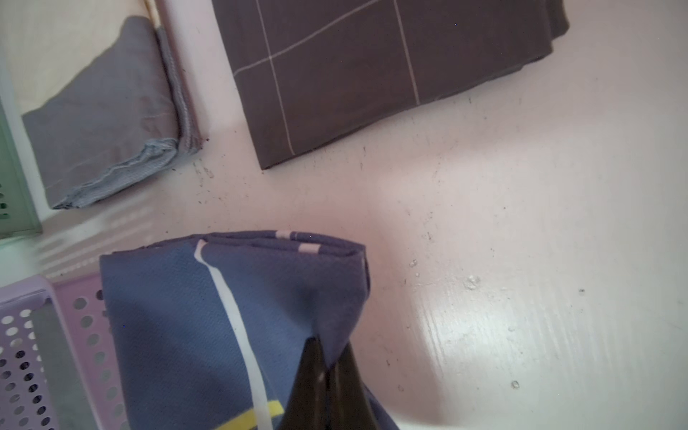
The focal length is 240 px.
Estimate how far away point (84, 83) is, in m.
0.23
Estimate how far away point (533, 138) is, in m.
0.14
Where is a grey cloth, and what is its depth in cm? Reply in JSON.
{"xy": [111, 132], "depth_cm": 22.1}
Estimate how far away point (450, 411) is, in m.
0.18
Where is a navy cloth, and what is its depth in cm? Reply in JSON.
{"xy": [185, 330], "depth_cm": 14.2}
